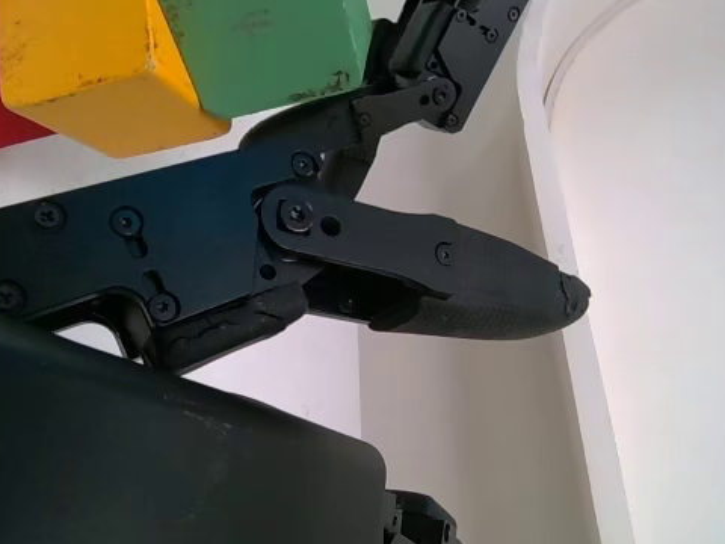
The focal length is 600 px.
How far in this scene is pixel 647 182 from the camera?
2.486 feet

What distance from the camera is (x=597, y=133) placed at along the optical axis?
2.688 ft

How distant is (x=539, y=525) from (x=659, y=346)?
236mm

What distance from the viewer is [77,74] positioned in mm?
150

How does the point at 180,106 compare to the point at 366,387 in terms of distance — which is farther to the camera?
the point at 366,387

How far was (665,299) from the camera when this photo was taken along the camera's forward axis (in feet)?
2.227

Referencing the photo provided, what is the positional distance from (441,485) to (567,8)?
2.280 ft

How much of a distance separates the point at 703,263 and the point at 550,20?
1.378 ft

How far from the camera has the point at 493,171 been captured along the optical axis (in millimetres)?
870

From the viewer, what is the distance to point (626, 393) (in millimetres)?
643

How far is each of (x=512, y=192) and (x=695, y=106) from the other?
24.8 centimetres

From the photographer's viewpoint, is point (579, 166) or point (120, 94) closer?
point (120, 94)

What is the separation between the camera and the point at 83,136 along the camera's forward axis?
0.174 metres

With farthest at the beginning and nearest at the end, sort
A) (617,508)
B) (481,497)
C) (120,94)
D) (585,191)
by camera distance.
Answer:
(585,191) → (481,497) → (617,508) → (120,94)

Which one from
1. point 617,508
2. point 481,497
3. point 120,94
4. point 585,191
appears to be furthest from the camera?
point 585,191

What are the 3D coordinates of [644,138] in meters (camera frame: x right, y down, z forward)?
(0.364, -0.172, 0.791)

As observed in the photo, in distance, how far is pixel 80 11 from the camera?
152 mm

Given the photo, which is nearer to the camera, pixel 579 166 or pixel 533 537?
pixel 533 537

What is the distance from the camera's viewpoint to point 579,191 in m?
0.786

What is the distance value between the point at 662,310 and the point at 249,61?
0.637 meters

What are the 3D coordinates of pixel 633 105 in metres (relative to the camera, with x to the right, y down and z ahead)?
(0.363, -0.223, 0.820)

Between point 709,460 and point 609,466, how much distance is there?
0.161 meters

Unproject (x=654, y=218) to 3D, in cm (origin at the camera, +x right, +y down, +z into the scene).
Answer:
(35.1, -6.4, 73.0)
